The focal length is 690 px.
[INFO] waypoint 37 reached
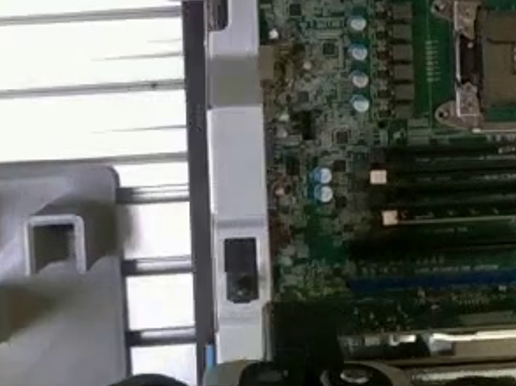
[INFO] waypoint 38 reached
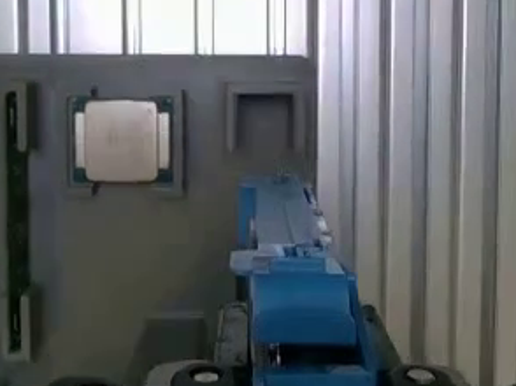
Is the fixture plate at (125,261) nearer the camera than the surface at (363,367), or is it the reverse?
the surface at (363,367)
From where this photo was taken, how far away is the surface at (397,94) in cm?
approximately 37.7 cm
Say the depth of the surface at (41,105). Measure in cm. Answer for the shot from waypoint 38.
approximately 36.2 cm
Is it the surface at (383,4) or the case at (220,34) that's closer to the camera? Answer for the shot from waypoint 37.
the case at (220,34)
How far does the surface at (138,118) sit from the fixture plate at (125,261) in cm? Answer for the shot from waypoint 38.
approximately 8.1 cm
